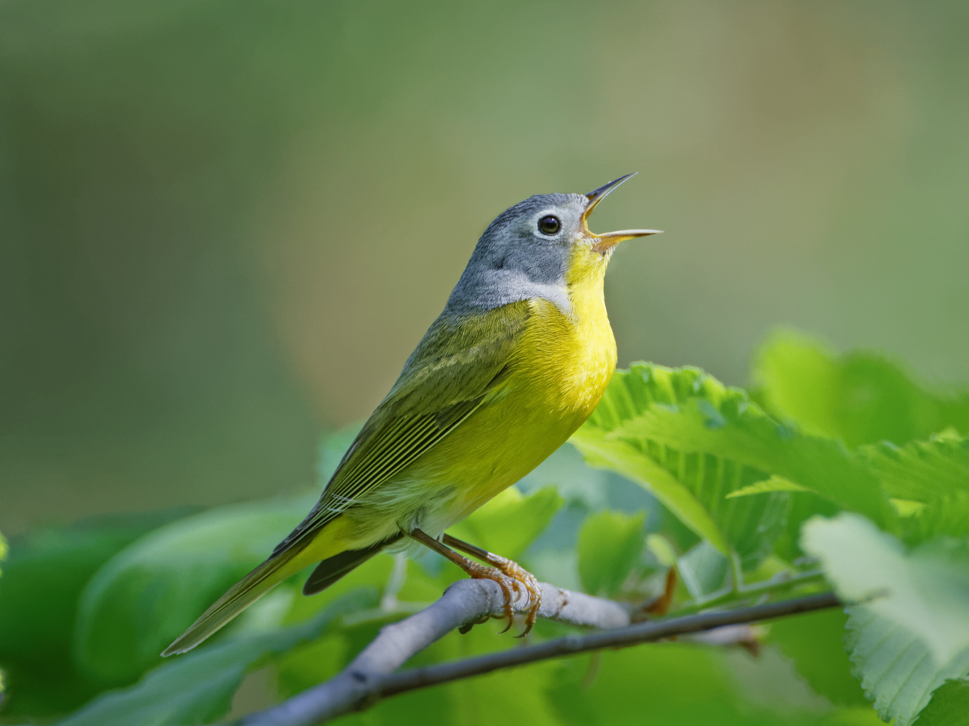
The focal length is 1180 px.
- Along the viewing direction, how far away is the small songbird? Answer in a sentence.
- It's about 22 cm away.
- Compute the real length of the small songbird. Answer in a sentence.
- That's around 12 cm.
